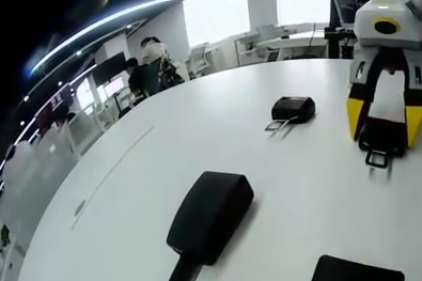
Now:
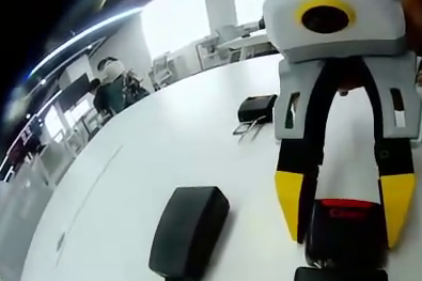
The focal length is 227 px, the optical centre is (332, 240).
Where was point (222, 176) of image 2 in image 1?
[250, 168]
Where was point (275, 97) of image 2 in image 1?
[309, 99]
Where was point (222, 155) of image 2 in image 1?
[252, 148]
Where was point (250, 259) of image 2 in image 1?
[268, 248]
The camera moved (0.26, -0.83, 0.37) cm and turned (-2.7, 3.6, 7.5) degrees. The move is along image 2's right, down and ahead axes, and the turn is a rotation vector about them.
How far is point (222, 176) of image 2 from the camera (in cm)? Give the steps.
Same point in image 1: (250, 168)
Lens distortion: too large to triangulate
Estimated depth ≈ 20.3 cm
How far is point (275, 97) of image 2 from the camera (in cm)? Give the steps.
Same point in image 1: (309, 99)
Lens distortion: too large to triangulate
Estimated depth ≈ 24.8 cm
